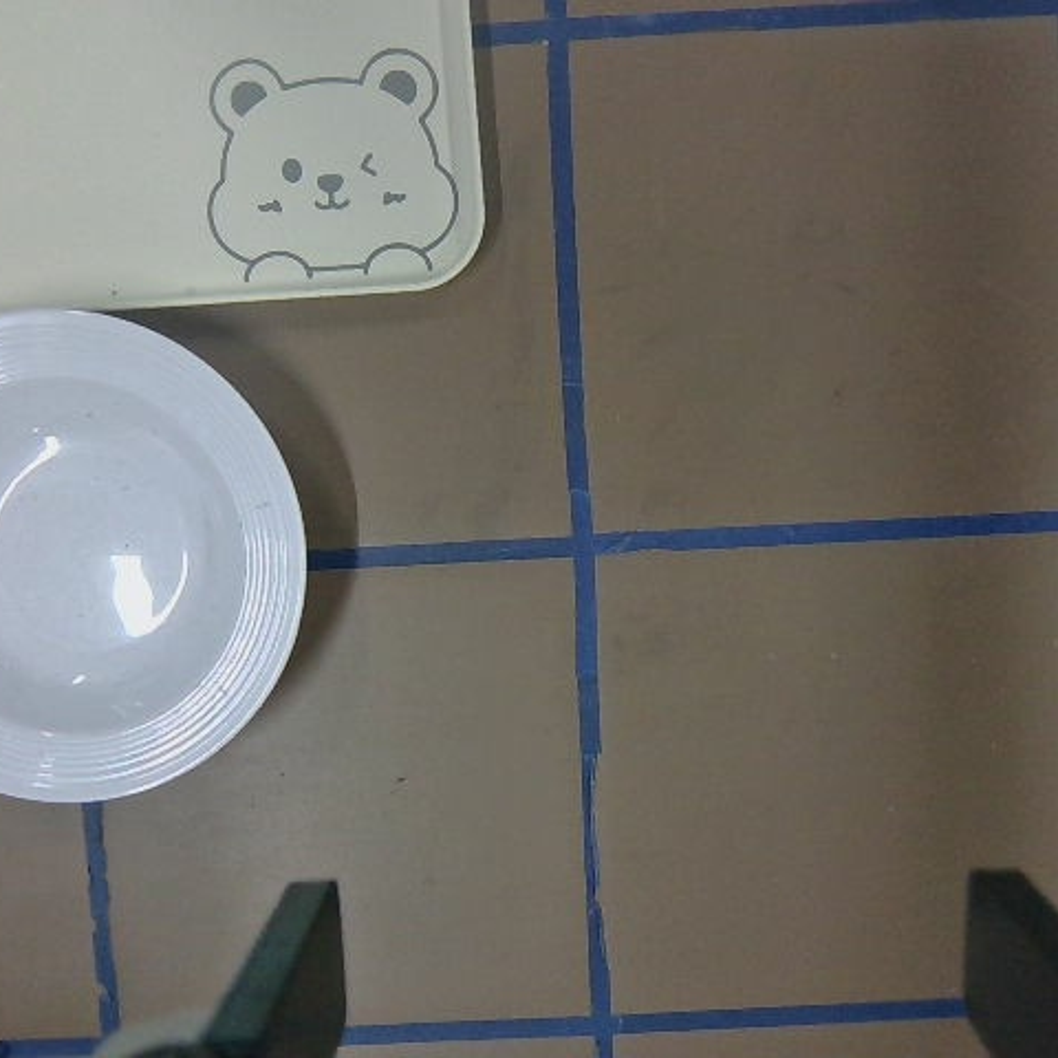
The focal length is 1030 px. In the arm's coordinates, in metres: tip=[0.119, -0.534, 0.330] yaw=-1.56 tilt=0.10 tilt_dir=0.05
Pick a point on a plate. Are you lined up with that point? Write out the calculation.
Plate: at (84, 545)
Spot straight below the gripper: (602, 641)
Gap right in the picture ≈ -0.245 m
Gap up in the picture ≈ 0.052 m
Picture right, in the arm's axes = (cos(yaw), sin(yaw)) = (cos(-1.56), sin(-1.56)) = (0.011, -1.000)
Picture up, in the arm's axes = (-sin(yaw), cos(yaw)) = (1.000, 0.011)
Move = gap right × picture right + gap up × picture up = -0.245 × (0.011, -1.000) + 0.052 × (1.000, 0.011) = (0.049, 0.246) m
New position = tip + move = (0.119, -0.534) + (0.049, 0.246) = (0.168, -0.288) m
Length of the move = √(0.049² + 0.246²) = 0.251 m
Lined up (within 0.02 m)? 0.251 ≥ 0.02, so no
